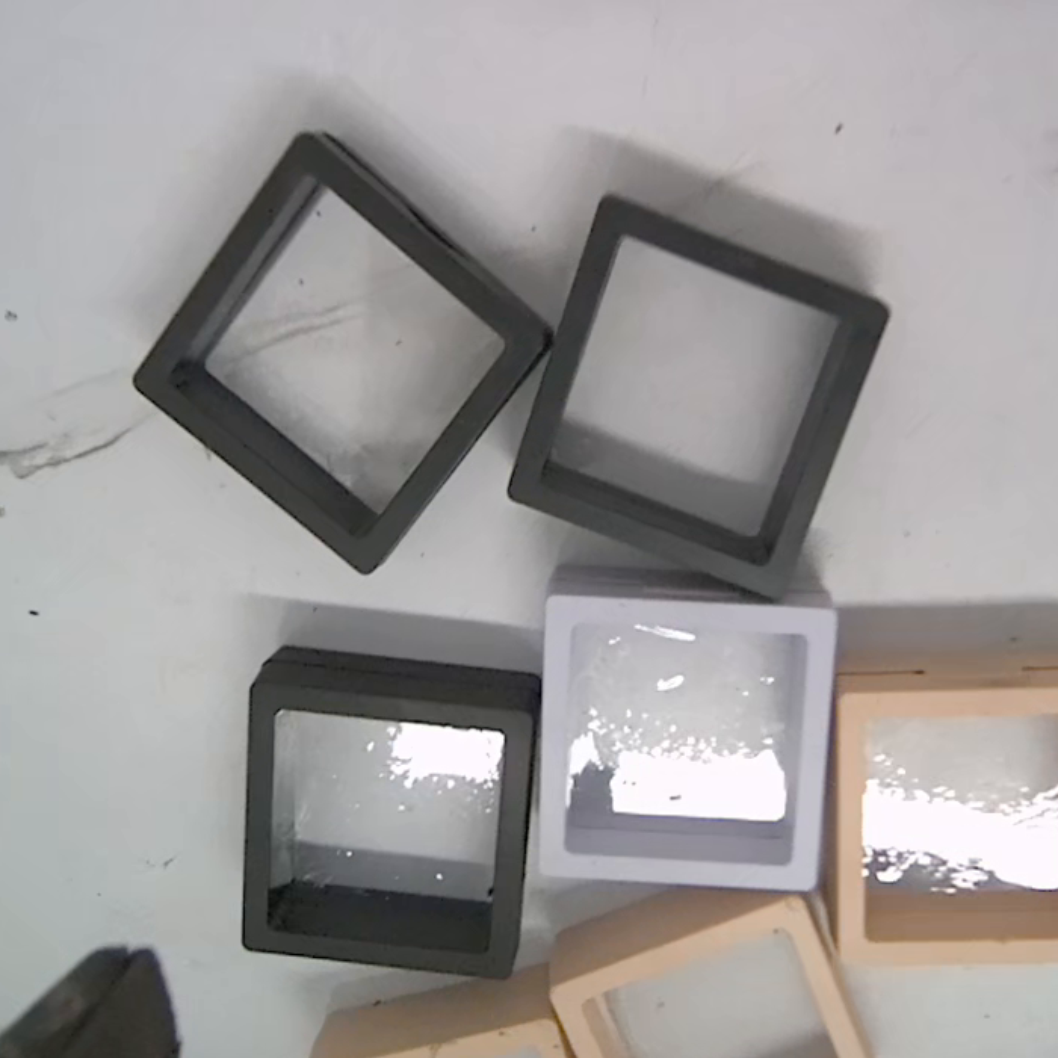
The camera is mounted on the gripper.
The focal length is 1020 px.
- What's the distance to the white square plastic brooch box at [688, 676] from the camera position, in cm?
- 25.7 cm.
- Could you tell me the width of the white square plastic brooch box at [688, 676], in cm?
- 7.2 cm.
